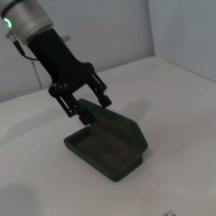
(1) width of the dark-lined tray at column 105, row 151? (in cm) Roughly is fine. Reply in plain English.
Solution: It measures about 10 cm.
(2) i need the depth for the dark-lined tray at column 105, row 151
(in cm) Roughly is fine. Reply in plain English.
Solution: Looks like 49 cm.
